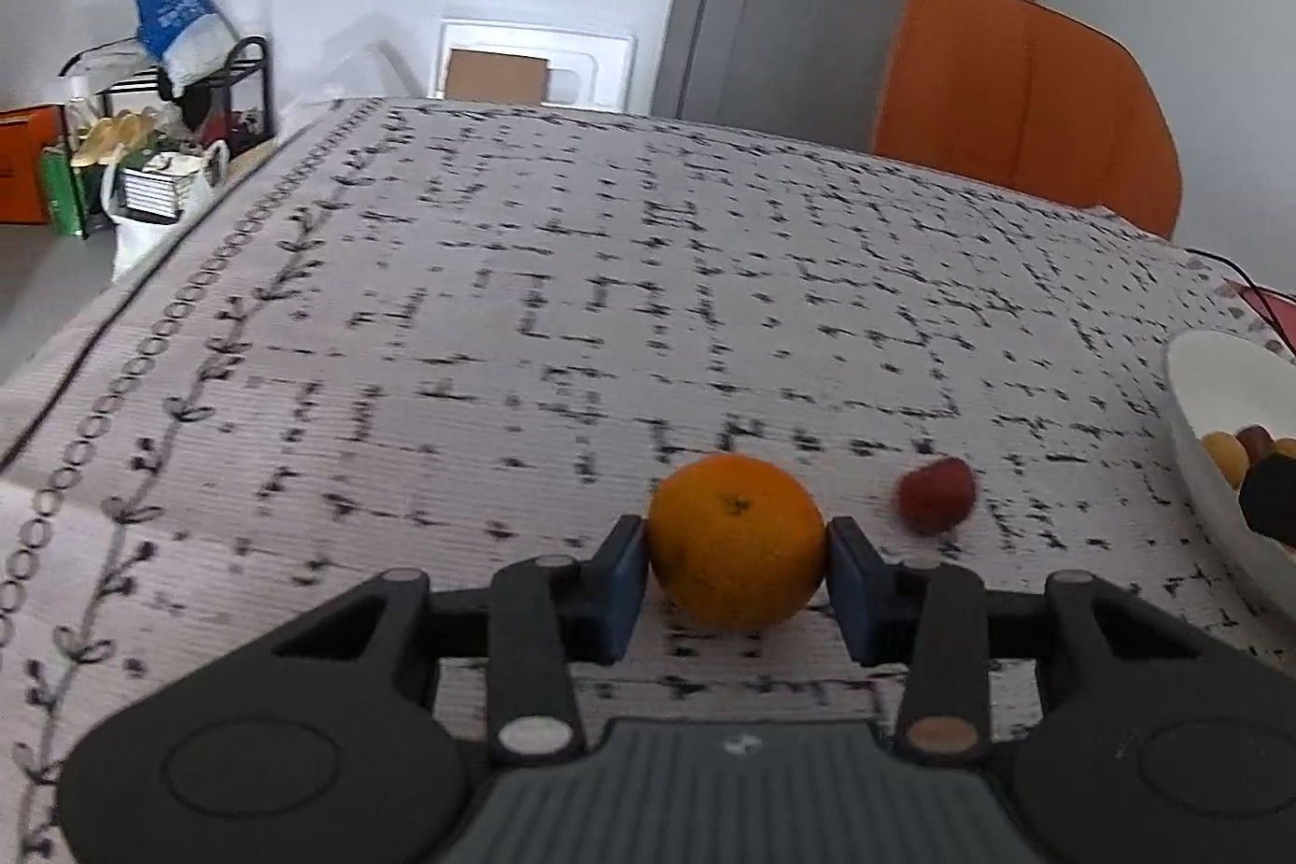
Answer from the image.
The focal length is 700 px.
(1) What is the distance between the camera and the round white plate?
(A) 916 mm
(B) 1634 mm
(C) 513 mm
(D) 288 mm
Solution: D
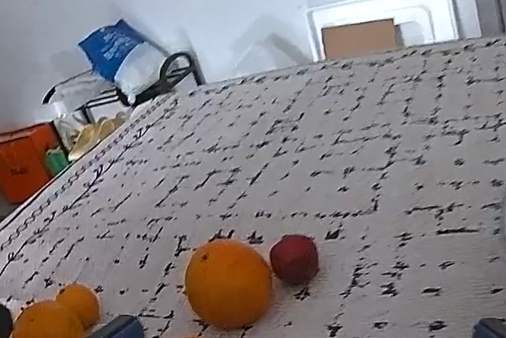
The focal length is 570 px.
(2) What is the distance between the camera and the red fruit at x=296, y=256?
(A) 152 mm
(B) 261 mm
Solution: B
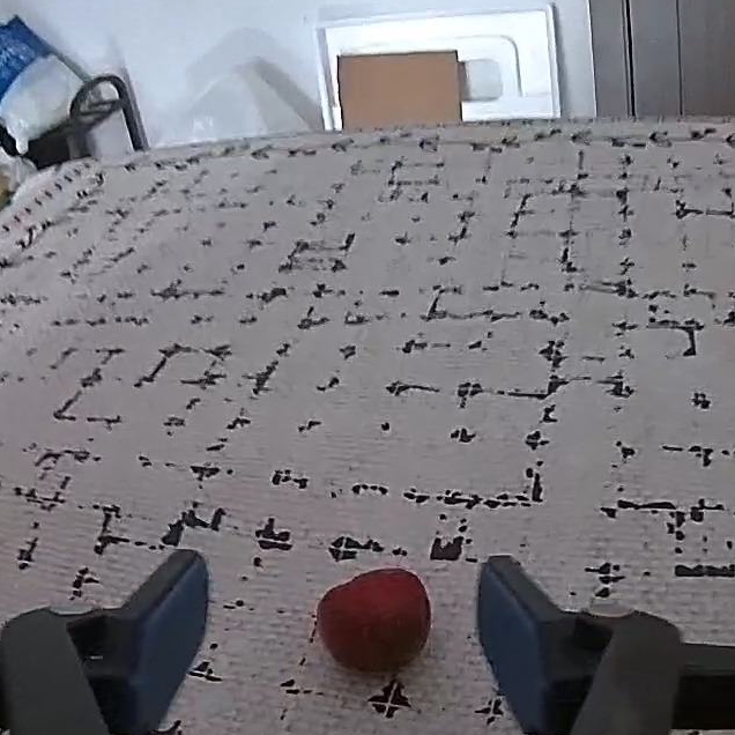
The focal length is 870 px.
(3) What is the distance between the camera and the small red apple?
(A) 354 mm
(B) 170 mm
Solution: B
